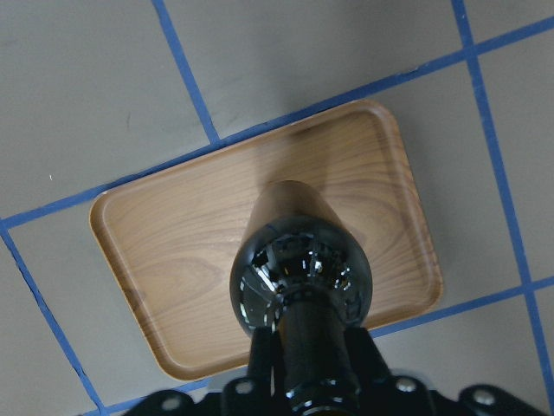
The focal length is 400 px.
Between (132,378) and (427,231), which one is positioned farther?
(132,378)

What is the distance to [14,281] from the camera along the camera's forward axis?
42.8cm

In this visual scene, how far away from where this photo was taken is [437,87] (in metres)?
0.363

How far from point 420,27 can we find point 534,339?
0.338 meters

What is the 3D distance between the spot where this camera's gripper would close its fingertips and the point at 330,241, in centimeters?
5.4

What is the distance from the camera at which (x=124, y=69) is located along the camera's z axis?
0.371 meters

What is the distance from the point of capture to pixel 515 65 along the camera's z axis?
0.356m

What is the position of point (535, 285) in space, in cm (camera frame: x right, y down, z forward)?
(26.0, 7.7, 40.7)

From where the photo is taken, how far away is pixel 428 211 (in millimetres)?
392

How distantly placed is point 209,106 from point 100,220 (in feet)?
0.525

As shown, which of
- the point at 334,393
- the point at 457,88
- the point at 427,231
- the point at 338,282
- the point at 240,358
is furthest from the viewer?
the point at 240,358

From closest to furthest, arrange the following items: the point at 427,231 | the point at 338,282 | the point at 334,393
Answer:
the point at 334,393 → the point at 338,282 → the point at 427,231

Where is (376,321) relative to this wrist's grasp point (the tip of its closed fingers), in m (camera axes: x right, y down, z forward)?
(0.089, 0.060, 0.261)

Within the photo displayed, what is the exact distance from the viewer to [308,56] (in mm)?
361

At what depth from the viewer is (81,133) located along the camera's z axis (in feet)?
1.268

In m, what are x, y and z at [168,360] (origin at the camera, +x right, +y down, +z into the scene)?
(-0.122, 0.167, 0.443)

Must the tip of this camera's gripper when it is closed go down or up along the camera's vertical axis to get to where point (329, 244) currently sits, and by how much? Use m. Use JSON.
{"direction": "up", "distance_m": 0.041}

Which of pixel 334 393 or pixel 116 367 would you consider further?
pixel 116 367

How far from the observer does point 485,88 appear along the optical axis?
0.362 metres

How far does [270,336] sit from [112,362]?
0.377m

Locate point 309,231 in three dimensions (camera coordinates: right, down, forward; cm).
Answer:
(1.5, 1.1, 19.3)

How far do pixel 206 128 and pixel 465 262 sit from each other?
288 millimetres

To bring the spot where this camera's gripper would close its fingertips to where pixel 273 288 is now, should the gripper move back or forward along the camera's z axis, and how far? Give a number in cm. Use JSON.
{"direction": "forward", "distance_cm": 2.1}

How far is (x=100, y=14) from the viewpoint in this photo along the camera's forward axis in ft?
1.179

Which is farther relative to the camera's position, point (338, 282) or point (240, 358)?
point (240, 358)

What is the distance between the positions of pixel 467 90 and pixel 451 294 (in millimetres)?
201

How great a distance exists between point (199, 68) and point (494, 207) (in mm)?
310
